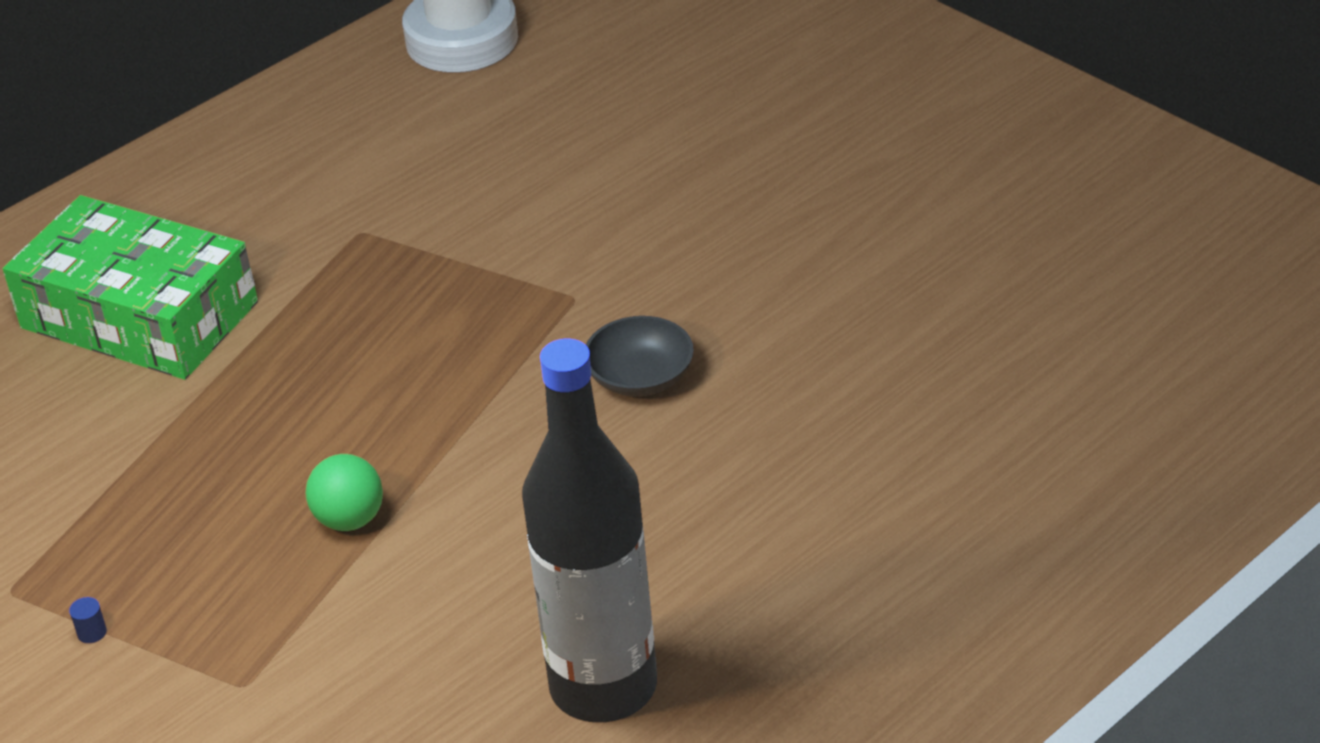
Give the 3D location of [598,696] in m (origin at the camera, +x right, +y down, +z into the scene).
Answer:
(-0.042, 0.219, 1.672)

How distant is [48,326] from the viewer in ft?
6.64

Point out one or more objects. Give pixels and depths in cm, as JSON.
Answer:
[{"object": "box", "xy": [131, 286], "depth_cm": 197.4}, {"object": "cylinder", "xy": [88, 619], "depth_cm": 175.9}]

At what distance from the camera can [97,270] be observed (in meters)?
1.99

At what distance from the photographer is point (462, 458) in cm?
189.6

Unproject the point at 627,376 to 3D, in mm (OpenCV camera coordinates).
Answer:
(-26, 4, 1948)

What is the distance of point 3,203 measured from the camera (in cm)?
341.4

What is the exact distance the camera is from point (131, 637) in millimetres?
1776

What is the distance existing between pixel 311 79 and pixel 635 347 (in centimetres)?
50.8

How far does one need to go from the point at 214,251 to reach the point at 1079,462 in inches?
27.95

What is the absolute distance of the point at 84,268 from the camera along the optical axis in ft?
6.55

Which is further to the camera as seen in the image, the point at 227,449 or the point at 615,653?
the point at 227,449

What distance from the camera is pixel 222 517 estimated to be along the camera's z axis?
6.114 feet

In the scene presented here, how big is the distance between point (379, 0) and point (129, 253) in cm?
179.4

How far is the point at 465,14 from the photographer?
226.7cm

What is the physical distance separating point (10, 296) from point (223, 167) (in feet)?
0.84

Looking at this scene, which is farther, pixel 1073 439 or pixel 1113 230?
pixel 1113 230

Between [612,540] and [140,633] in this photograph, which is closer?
[612,540]
